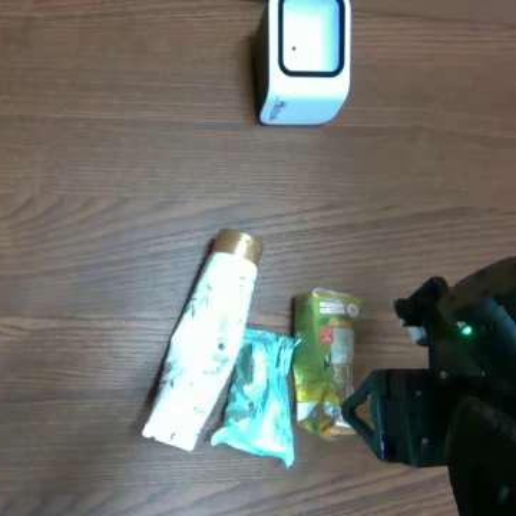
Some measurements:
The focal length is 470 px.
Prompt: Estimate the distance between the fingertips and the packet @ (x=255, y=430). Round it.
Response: 14in

